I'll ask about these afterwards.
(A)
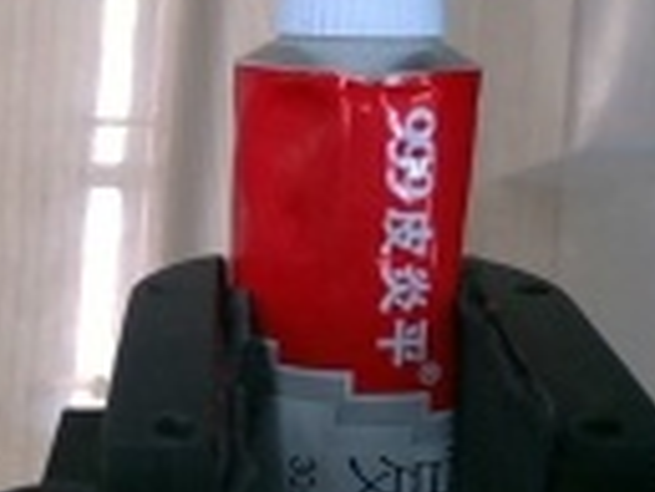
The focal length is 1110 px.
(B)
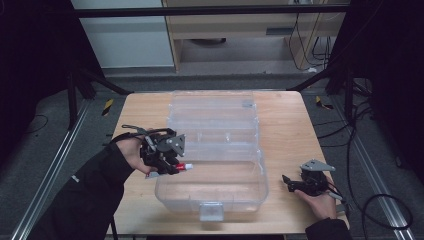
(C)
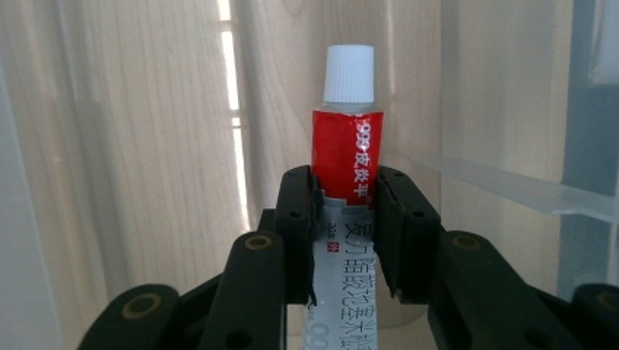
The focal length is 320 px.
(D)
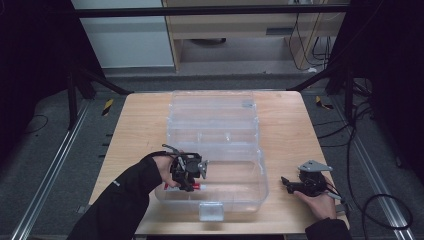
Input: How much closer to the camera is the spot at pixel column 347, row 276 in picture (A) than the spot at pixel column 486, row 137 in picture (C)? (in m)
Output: 0.064
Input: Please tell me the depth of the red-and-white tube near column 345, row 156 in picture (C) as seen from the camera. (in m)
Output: 0.095
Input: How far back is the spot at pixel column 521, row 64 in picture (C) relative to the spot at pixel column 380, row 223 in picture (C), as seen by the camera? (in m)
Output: 0.059
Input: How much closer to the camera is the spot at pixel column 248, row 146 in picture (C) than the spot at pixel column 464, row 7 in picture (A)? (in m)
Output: 0.120
